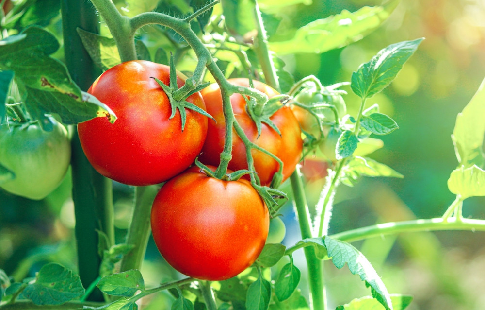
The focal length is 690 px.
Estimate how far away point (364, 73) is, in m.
0.45
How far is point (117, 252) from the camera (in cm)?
46.7
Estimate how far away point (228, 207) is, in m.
0.41
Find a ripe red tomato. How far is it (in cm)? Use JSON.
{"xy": [140, 126], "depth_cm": 39.6}
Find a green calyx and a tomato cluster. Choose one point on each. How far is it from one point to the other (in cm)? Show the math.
Green calyx: at (181, 95), depth: about 40.0 cm
Tomato cluster: at (169, 150), depth: about 40.5 cm
Gap in the image plane: about 3.3 cm
Depth gap = 40.5 - 40.0 = 0.5 cm
Total distance = sqrt(gap in the image plane^2 + depth gap^2) = sqrt(3.3^2 + 0.5^2) = 3.3 cm
